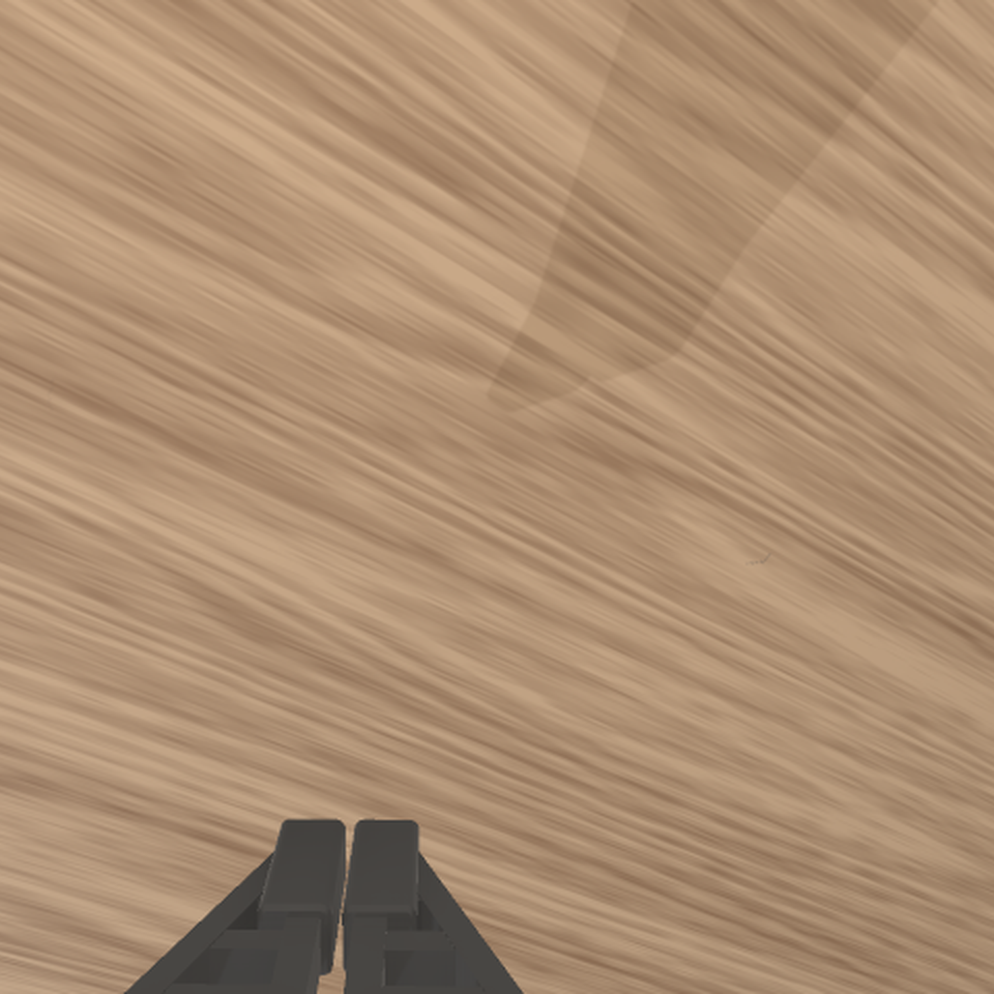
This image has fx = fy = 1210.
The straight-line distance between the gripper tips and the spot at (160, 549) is 0.04 meters.
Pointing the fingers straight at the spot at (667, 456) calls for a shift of 0.04 meters to the right and 0.04 meters up.
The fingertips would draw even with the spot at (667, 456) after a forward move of 0.02 meters.
